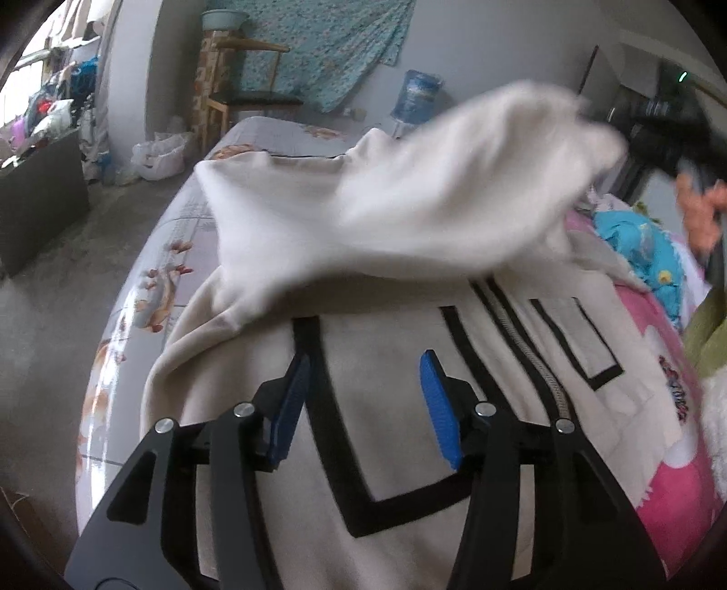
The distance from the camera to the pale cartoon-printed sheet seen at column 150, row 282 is 6.1 in.
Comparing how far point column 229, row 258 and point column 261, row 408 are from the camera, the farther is point column 229, row 258.
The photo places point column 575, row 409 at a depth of 6.4 in.
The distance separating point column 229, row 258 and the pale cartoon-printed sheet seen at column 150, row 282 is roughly 2.6 in.
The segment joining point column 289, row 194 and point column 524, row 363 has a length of 9.8 in.
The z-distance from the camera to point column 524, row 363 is 7.2 in.
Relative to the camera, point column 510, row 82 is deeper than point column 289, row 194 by 58.4 in.
